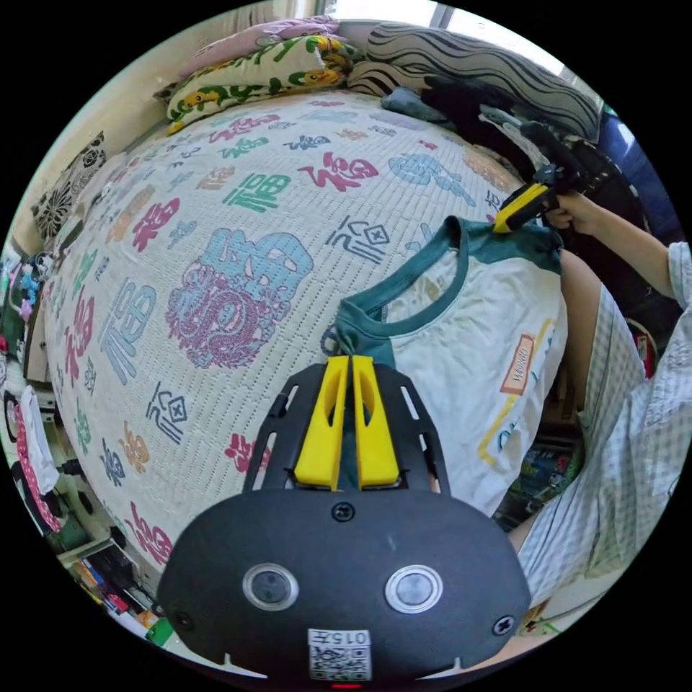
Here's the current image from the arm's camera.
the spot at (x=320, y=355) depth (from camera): 21.4 cm
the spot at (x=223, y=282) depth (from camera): 21.9 cm
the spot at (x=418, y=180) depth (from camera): 28.3 cm
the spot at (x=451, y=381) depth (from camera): 21.0 cm
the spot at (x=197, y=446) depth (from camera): 18.1 cm
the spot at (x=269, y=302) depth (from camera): 22.0 cm
